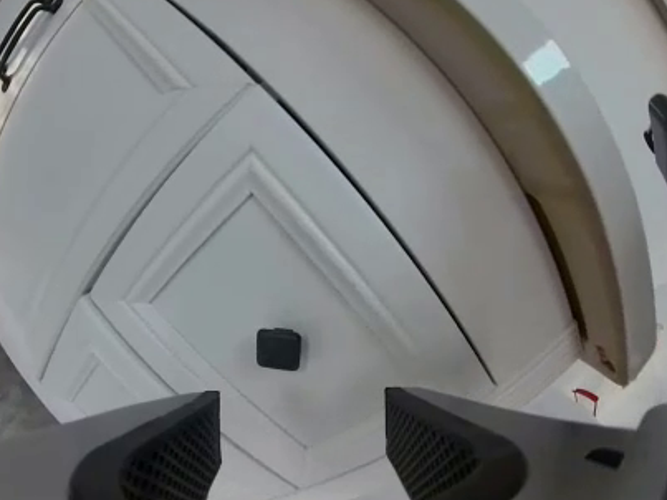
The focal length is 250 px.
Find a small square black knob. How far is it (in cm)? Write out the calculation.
Pixel: (278, 348)
Endpoints: (257, 349), (300, 349)
Size in the image = 300 − 257 = 43 px
Real size ≈ 3.3 cm
Distance = focal length × real size / size in the image = 250 × 3.3 / 43 = 19.2 cm
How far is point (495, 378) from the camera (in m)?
0.176
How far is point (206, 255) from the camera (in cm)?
17.9
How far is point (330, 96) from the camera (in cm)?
14.4
